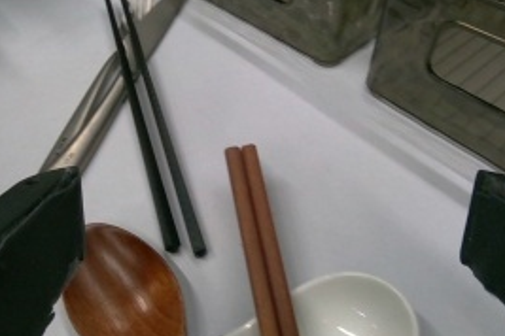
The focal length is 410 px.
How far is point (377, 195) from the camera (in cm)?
19.4
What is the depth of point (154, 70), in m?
0.28
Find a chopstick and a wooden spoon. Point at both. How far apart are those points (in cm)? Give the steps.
Chopstick: pixel (256, 227), depth ≈ 16.8 cm
Wooden spoon: pixel (123, 299), depth ≈ 16.0 cm
Gap across the image ≈ 5.8 cm
Depth gap = 16.8 - 16.0 = 0.8 cm
Total distance = √(gap across the image² + depth gap²) = √(5.8² + 0.8²) = 5.9 cm
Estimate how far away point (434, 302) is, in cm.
15.9
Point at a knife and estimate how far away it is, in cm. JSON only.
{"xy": [84, 131], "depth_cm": 23.4}
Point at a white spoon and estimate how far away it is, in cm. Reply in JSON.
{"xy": [356, 321], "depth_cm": 14.6}
